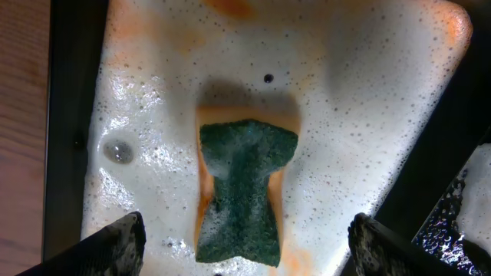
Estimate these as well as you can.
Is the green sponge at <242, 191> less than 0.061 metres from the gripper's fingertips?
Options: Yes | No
Yes
